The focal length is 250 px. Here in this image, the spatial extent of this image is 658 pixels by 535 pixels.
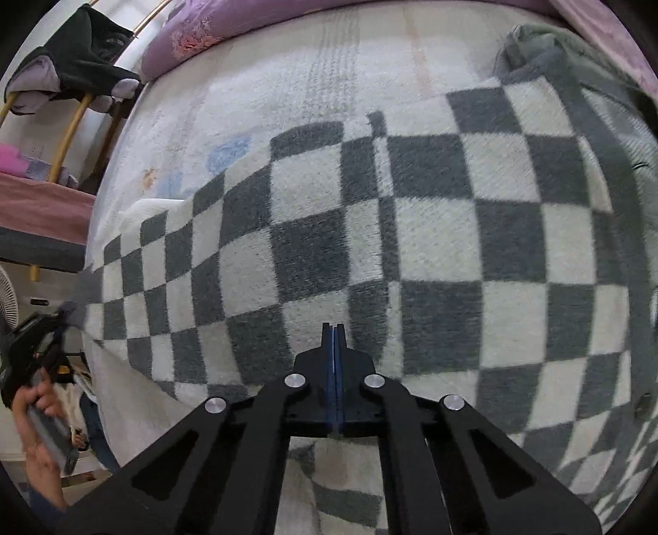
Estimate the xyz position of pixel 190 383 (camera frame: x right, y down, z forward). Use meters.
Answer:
(-0.110, 0.092, 0.167)

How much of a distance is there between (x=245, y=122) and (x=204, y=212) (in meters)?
0.110

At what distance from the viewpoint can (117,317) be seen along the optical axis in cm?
21.5

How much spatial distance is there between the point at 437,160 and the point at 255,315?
142mm

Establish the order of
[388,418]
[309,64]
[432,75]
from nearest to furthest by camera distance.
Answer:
[388,418] < [432,75] < [309,64]

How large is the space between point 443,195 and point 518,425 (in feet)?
0.469

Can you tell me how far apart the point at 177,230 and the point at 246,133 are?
0.370 feet

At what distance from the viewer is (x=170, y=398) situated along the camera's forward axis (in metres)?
0.203

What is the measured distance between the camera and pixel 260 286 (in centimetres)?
14.5

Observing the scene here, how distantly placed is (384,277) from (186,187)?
225mm

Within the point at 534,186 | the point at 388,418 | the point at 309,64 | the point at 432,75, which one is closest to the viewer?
the point at 388,418

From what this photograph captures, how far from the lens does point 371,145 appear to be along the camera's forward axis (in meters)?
0.139

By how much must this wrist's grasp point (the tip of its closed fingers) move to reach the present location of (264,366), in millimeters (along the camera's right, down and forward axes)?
(-40, 23, 13)

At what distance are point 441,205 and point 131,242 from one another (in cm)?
29.7

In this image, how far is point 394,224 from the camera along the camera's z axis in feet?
0.422

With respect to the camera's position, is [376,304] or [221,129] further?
[221,129]

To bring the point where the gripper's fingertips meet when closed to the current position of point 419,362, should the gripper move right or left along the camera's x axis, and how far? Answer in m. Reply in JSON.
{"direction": "right", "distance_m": 0.047}

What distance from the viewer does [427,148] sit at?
132mm

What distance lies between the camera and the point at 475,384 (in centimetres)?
10.9

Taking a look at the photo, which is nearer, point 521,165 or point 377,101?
point 521,165

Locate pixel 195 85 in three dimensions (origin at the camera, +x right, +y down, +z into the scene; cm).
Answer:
(-19.9, -27.5, 26.7)

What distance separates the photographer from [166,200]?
0.224m

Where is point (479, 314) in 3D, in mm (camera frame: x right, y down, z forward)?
(79, 24, 114)

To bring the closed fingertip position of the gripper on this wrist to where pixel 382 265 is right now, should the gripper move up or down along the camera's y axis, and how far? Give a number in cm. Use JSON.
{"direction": "up", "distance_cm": 3.8}

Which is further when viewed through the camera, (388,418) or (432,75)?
(432,75)

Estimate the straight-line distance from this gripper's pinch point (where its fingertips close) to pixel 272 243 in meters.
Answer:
0.063

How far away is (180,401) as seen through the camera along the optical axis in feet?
0.559
